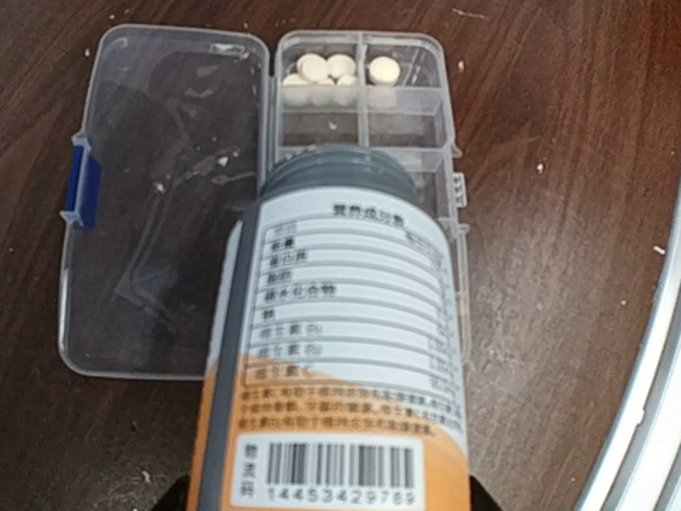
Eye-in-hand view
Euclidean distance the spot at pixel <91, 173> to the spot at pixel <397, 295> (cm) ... 12.4
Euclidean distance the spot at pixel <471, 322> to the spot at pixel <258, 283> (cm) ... 10.9
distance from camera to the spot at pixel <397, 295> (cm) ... 7.9
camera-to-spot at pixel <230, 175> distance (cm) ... 17.4
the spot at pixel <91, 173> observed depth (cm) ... 14.9
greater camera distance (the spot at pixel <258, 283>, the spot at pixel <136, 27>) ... spot at pixel <136, 27>
